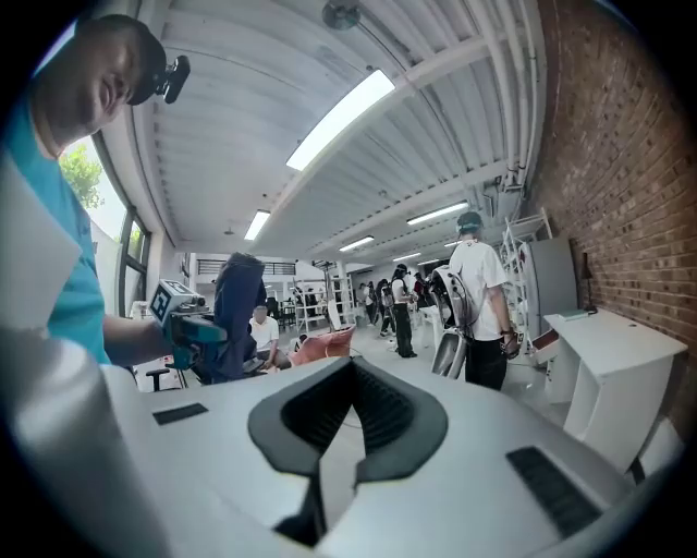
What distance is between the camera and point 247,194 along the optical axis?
2247 millimetres

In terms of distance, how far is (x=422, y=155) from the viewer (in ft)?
6.067

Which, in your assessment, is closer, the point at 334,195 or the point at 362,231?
the point at 334,195

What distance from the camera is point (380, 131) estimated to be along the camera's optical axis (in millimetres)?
1477

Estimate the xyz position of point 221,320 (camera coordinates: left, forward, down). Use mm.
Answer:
(204, 215, 62)

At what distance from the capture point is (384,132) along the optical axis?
58.74 inches

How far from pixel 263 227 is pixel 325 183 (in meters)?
1.570

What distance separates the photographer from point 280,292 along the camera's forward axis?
4802mm

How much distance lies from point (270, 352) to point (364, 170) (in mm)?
2891

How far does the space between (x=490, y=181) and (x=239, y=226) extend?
5.191m

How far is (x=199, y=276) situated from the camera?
414.7cm

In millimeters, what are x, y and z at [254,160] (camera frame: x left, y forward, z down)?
(1245, 1637, -1513)

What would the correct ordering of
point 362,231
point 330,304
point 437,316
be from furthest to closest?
1. point 362,231
2. point 330,304
3. point 437,316

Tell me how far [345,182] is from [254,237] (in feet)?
6.734

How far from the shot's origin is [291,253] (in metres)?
4.643

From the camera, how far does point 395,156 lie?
6.162 feet

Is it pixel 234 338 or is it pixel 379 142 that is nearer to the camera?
pixel 234 338

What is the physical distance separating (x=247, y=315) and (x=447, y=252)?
566.1 centimetres

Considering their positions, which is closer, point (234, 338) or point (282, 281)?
point (234, 338)

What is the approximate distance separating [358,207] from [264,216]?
180.0 cm

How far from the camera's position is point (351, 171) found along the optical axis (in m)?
2.139

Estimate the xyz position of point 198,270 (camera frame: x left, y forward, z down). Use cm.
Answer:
(490.2, 414.5, -32.4)

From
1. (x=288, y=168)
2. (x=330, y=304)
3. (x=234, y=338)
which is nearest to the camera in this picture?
(x=234, y=338)
